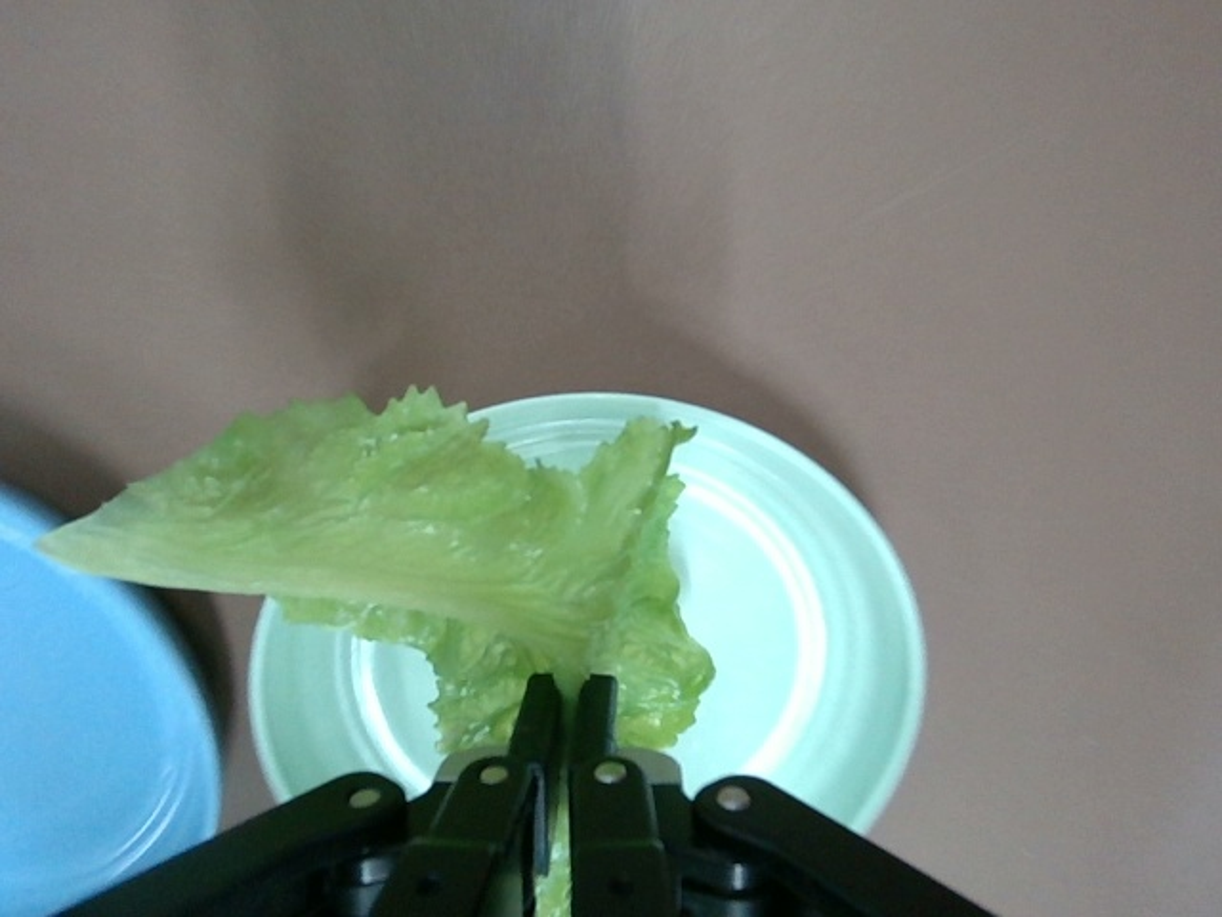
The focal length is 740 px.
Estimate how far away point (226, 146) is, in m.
0.184
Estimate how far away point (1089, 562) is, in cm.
24.1
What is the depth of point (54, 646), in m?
0.217
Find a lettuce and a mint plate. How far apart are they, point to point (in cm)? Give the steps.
Lettuce: at (411, 526), depth ≈ 14.3 cm
Mint plate: at (802, 575), depth ≈ 22.3 cm
Difference across the image ≈ 9.8 cm
Depth difference = 22.3 - 14.3 = 8.0 cm
Distance = √(difference across the image² + depth difference²) = √(9.8² + 8.0²) = 12.7 cm
